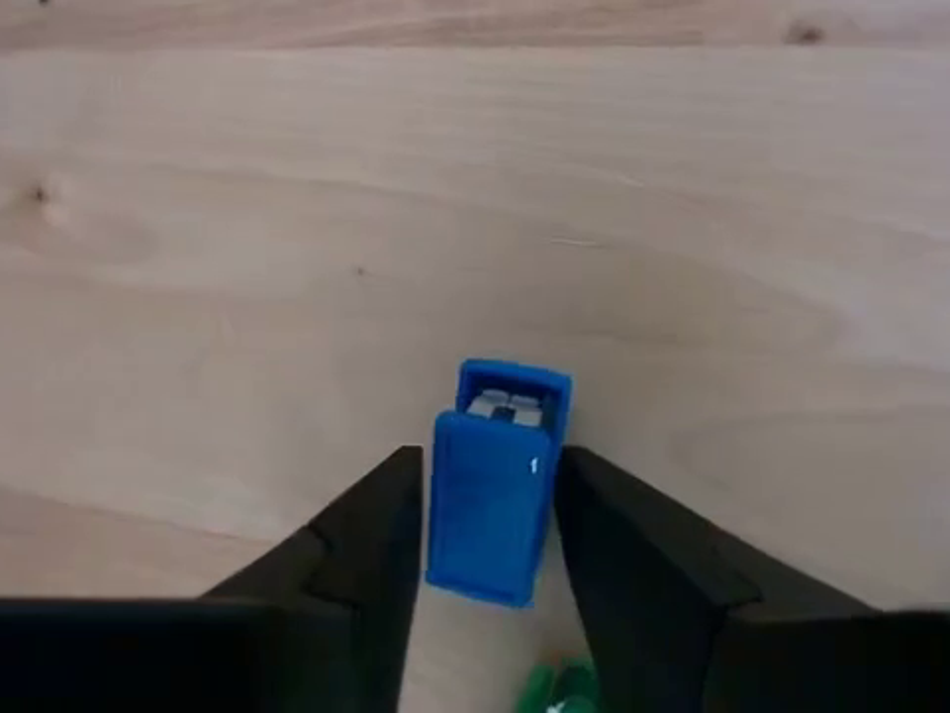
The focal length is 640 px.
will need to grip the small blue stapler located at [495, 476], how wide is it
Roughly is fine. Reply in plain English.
The real width of the small blue stapler located at [495, 476] is roughly 2 centimetres.
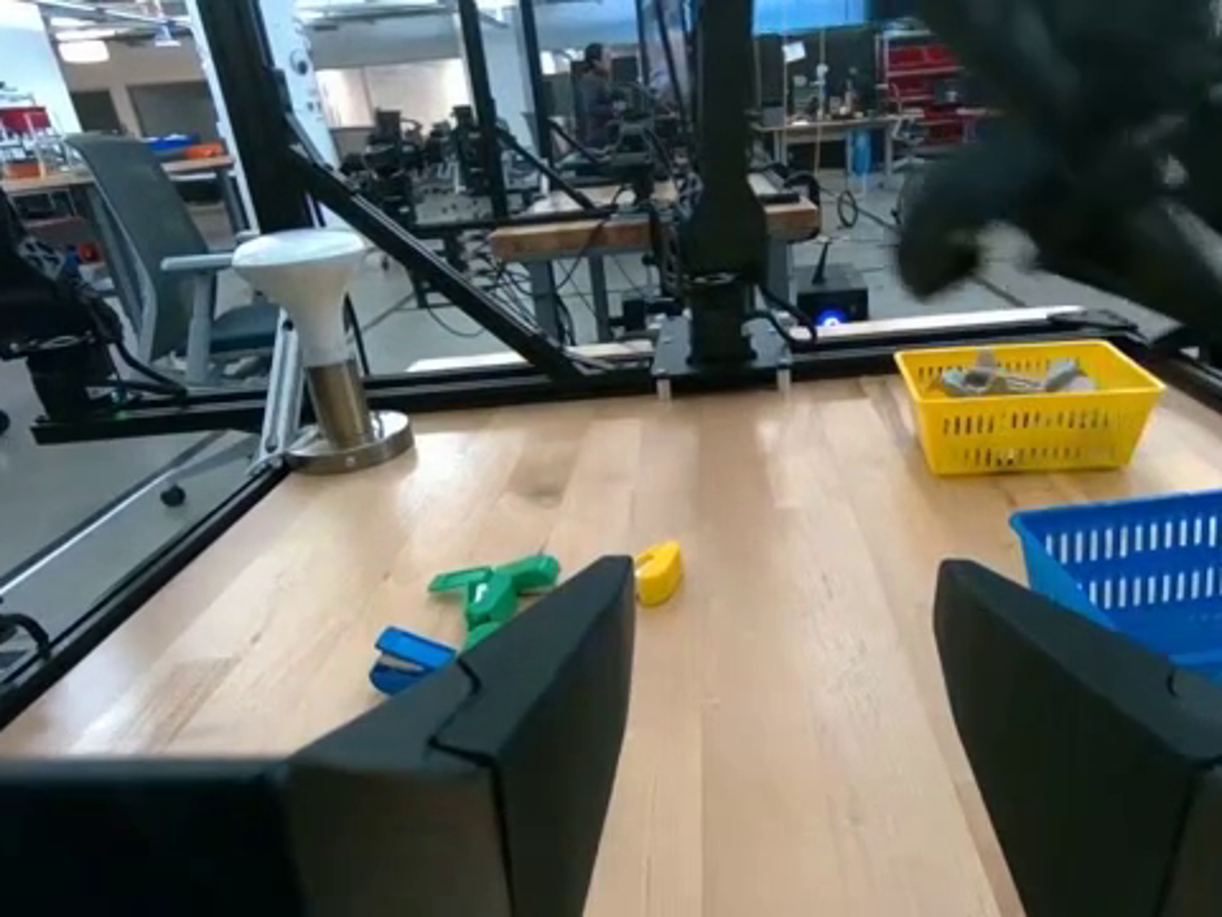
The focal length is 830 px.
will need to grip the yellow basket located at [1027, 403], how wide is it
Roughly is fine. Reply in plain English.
The real width of the yellow basket located at [1027, 403] is roughly 16 centimetres.
